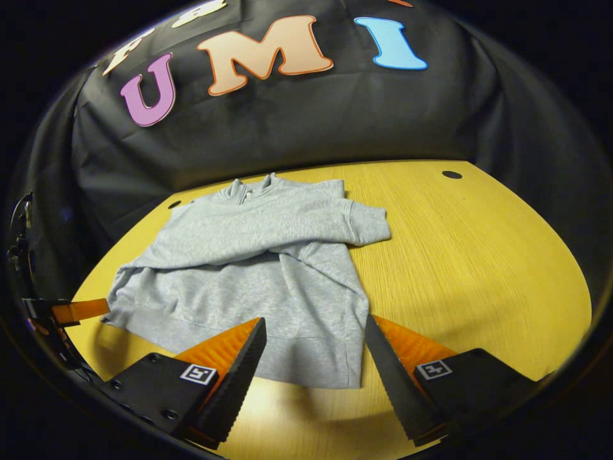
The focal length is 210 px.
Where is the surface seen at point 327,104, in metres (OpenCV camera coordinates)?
(0.055, -0.398, 0.471)

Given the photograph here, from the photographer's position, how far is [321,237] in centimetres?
26.0

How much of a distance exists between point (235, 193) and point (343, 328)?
445 millimetres

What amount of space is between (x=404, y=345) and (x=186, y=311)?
0.242 m

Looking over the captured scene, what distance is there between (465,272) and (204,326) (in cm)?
32.3

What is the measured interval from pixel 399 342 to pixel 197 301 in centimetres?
23.6

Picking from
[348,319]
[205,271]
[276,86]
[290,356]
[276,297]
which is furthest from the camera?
[276,86]

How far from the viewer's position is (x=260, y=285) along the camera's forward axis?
23.7 centimetres

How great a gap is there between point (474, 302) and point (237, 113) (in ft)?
2.311

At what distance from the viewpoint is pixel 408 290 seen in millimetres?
196

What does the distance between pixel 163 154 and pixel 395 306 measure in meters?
0.813

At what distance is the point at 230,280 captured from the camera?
0.814 feet

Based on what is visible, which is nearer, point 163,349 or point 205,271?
point 163,349

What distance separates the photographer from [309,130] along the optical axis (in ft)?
1.716

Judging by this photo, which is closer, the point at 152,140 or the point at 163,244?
the point at 163,244

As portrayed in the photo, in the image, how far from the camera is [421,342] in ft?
0.290

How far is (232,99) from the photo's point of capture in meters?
0.459

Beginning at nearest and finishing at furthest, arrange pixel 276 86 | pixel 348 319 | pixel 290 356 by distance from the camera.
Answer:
pixel 290 356, pixel 348 319, pixel 276 86

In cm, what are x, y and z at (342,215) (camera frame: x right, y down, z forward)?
(5.3, -2.4, 29.8)

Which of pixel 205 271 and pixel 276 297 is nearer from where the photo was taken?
pixel 276 297

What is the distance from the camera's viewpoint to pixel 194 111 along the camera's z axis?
18.47 inches

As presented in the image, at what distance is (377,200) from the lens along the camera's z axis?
370mm

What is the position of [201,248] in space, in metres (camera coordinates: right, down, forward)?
(-0.155, 0.030, 0.273)
